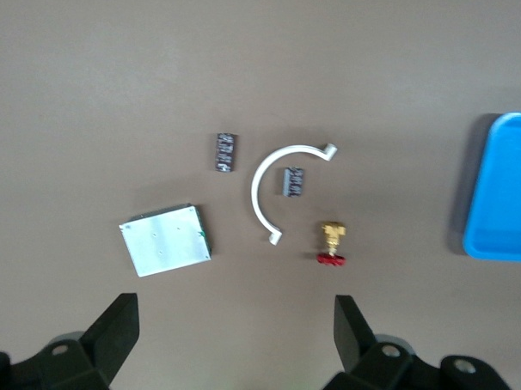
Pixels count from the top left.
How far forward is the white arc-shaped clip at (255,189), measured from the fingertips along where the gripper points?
It's 40.7 cm.
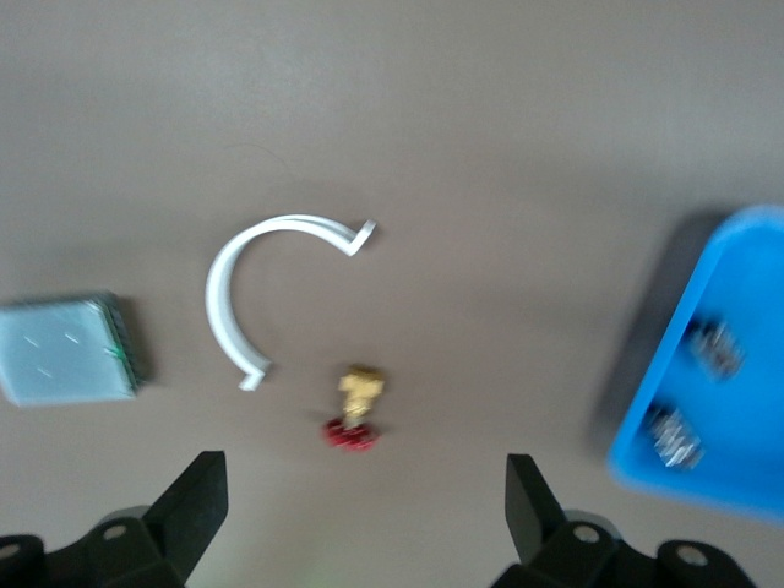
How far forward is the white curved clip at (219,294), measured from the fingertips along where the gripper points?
It's 27.0 cm.
